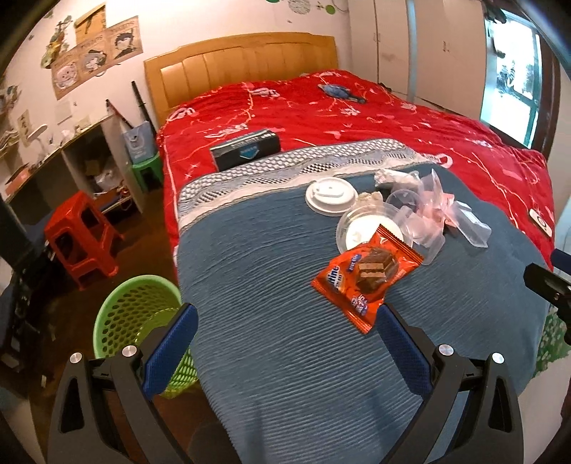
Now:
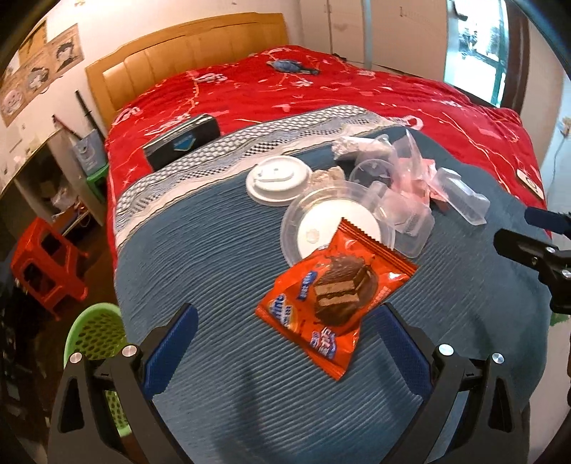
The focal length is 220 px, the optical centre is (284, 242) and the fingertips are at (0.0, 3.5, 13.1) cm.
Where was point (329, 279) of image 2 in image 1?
[368, 260]
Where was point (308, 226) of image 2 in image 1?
[353, 230]
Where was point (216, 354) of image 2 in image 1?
[272, 313]
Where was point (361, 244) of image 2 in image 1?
[390, 242]
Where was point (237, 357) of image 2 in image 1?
[292, 315]
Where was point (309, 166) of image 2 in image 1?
[355, 189]
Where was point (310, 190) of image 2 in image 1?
[356, 206]
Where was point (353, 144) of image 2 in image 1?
[391, 175]
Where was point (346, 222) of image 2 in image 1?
[382, 227]
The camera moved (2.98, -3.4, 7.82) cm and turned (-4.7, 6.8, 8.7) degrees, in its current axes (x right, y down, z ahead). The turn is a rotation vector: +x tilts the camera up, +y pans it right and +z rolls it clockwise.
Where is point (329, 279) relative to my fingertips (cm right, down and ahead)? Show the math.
In image 1: (368, 260)
Lens distortion: small
Corrected for the turn = (368, 260) rotated by (4.7, -6.8, -8.7) degrees = (340, 231)
Disparity in y = 231 - 279 = -48 px
Pixels from centre = 231 - 242 = -11 px
Depth = (focal length · move down - pixels from centre · move ahead) / disparity = (220 · (-3.4) - (-11) · 7.82) / (-48) = (-748 - (-86.02)) / (-48) = -661.98 / (-48) = 13.8 cm
Right of the camera = (x - centre x) · depth / focal length = (329 - 284) · 13.8 / 220 = 2.8 cm
Down from the camera = (y - centre y) · depth / focal length = (279 - 242) · 13.8 / 220 = 2.3 cm
Offset = (right, down, depth) - fingertips = (2.8, 2.3, 13.8) - (0.0, 3.5, 13.1) = (2.8, -1.2, 0.7) cm
If I closed now, would that point be between the fingertips? maybe
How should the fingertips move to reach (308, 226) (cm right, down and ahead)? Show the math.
In image 1: (353, 230)
Lens distortion: small
Corrected for the turn = (353, 230) rotated by (4.7, -6.8, -8.7) degrees = (322, 204)
Disparity in y = 204 - 226 = -22 px
Pixels from centre = 204 - 242 = -38 px
Depth = (focal length · move down - pixels from centre · move ahead) / disparity = (220 · (-3.4) - (-38) · 7.82) / (-22) = (-748 - (-297.16)) / (-22) = -450.84 / (-22) = 20.5 cm
Right of the camera = (x - centre x) · depth / focal length = (308 - 284) · 20.5 / 220 = 2.2 cm
Down from the camera = (y - centre y) · depth / focal length = (226 - 242) · 20.5 / 220 = -1.5 cm
Offset = (right, down, depth) - fingertips = (2.2, -1.5, 20.5) - (0.0, 3.5, 13.1) = (2.2, -5.0, 7.4) cm
If I closed now, would that point be between the fingertips? no
